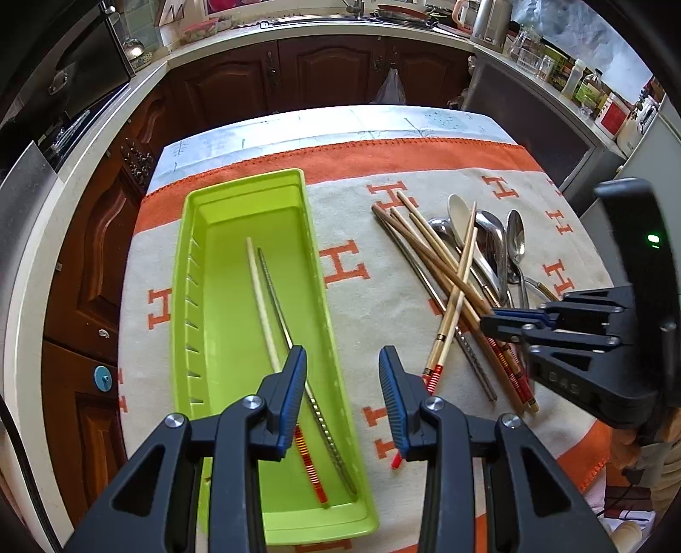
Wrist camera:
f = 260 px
Looking at this photo, what's the depth of pixel (425, 430)? Round it. -> 7 cm.
Is pixel (219, 406) in front of pixel (144, 122), as seen from the camera? True or false? -> True.
Work out how far pixel (334, 165) is from the camera's viewpoint. Round it. -> 30 cm.
how far away is pixel (144, 122) from pixel (505, 233)
Round it. -> 77 cm.
How much farther from the camera is pixel (548, 200) than pixel (220, 371)? Round it. -> 11 cm.
Can you tell how far pixel (505, 233) is from the camera? Round it. -> 24 cm.
Say how far pixel (219, 406) is from pixel (425, 430). Round it. -> 18 cm.
